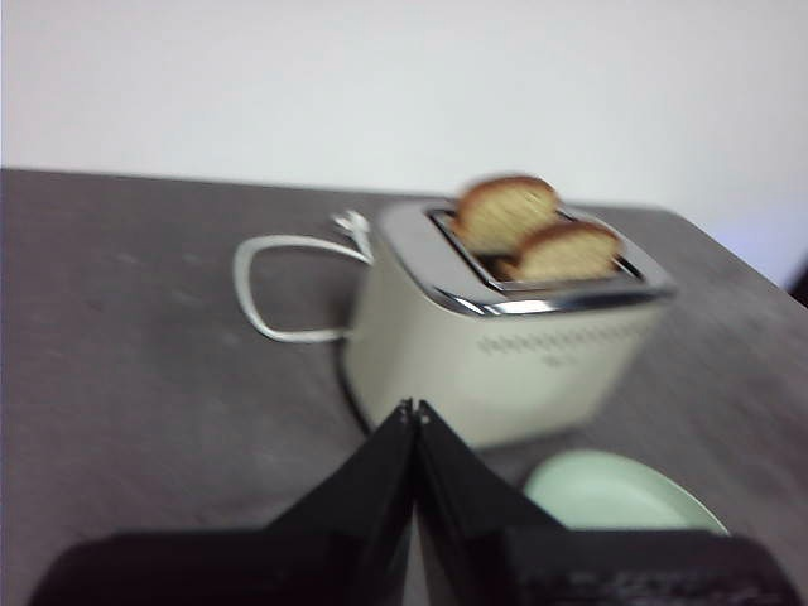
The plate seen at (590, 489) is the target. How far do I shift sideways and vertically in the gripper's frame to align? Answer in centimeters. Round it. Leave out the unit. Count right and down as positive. [16, 26]
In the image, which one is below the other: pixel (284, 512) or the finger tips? pixel (284, 512)
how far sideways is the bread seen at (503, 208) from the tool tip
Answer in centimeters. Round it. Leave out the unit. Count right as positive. 7
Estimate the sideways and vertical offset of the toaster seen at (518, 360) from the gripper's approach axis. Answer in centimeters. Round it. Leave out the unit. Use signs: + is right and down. [8, 12]
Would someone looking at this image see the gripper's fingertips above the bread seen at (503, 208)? no
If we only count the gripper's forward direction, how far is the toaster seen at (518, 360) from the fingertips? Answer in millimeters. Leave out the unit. 283
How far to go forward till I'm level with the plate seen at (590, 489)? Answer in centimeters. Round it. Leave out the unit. 32
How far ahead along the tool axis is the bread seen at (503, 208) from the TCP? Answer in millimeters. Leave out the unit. 363
